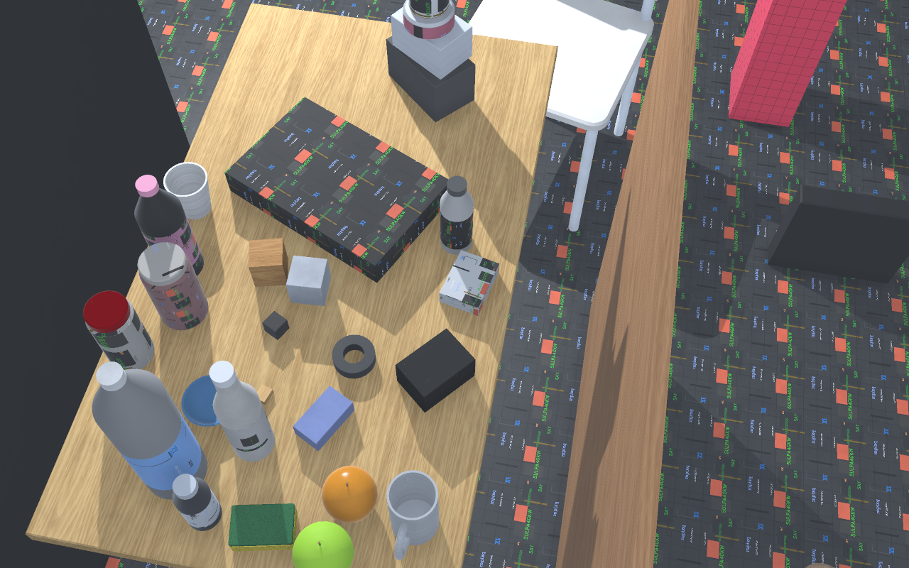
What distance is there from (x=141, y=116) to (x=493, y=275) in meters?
0.948

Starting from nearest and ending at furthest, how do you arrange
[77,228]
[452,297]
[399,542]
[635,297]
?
[399,542], [635,297], [452,297], [77,228]

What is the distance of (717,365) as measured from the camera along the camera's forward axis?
2.483 m

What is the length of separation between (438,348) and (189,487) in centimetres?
39.6

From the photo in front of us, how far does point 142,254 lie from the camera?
136.9 cm

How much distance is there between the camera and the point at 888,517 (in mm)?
2277

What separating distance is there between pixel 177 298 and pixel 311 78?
54.7 cm

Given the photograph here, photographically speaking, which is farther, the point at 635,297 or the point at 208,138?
the point at 208,138

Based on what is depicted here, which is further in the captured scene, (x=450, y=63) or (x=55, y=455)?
(x=55, y=455)

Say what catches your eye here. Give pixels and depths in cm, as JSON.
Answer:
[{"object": "can", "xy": [428, 25], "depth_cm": 154.4}]

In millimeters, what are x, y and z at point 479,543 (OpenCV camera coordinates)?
(59, 606, 2241)

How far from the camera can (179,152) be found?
224.0 centimetres

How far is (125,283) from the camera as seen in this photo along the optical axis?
206.8 cm

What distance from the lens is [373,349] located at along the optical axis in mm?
1434

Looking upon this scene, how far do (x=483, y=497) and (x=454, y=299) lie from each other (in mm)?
959

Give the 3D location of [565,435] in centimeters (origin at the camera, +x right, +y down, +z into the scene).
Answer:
(27.6, 37.6, 238.1)

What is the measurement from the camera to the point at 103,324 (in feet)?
4.326

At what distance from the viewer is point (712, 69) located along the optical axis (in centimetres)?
301.7
